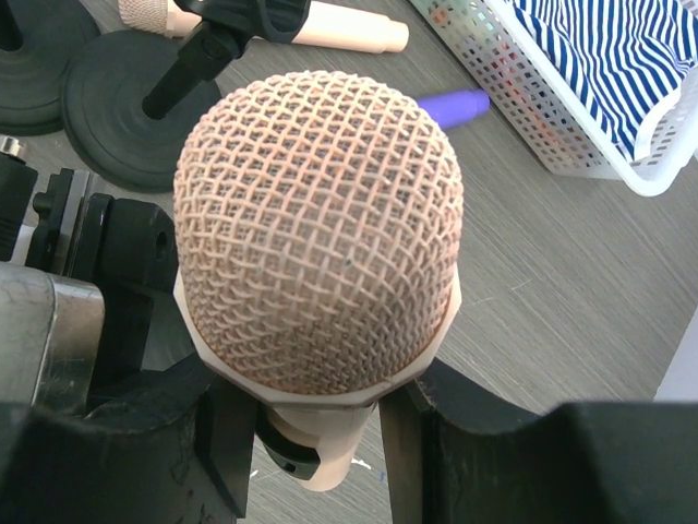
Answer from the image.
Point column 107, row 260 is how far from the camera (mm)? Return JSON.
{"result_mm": 123}
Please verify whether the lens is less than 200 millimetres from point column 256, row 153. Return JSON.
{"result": true}
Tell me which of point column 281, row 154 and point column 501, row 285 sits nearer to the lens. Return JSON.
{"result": "point column 281, row 154"}
